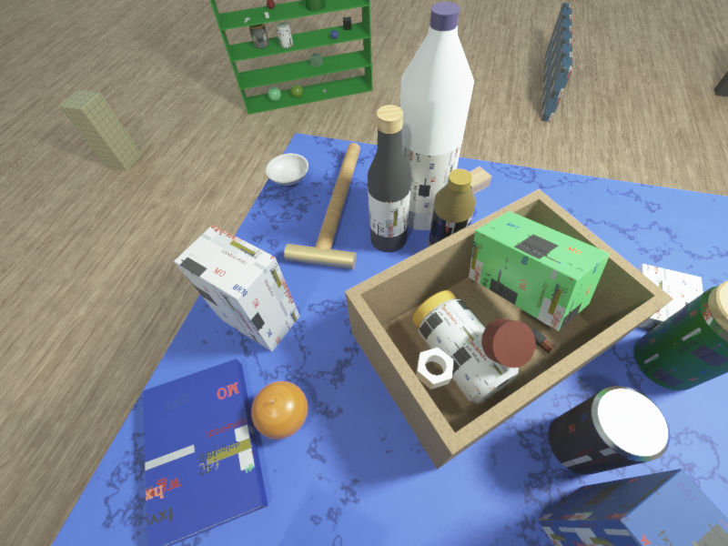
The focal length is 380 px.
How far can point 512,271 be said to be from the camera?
44.3 cm

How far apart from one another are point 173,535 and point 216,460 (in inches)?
3.05

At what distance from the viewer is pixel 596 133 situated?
1870mm

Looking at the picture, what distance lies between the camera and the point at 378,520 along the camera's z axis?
416 mm

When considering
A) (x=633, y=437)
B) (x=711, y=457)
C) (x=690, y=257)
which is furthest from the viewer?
(x=690, y=257)

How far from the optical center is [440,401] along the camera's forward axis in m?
0.48

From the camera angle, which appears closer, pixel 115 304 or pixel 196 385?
pixel 196 385

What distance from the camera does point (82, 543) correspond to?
0.42 meters

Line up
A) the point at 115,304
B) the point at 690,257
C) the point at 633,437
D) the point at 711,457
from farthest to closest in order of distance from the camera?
the point at 115,304 → the point at 690,257 → the point at 711,457 → the point at 633,437

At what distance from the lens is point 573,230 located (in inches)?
18.68

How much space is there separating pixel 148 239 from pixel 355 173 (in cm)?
129.0

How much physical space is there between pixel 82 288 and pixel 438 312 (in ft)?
5.24

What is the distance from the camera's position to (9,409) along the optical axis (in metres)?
1.26

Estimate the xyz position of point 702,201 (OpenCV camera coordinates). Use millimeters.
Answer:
(570, -121, 640)

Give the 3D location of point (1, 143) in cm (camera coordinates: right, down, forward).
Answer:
(-196.5, -70.3, 205.7)

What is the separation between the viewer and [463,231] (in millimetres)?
478

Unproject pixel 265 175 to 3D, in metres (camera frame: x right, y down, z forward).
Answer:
(-0.473, -0.469, 1.819)

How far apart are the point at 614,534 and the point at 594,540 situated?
0.04 meters

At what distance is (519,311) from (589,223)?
22.0 centimetres

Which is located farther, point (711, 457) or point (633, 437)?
point (711, 457)

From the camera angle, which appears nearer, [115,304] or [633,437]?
[633,437]

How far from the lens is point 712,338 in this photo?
1.257 feet

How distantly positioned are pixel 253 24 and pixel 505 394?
1.94 meters
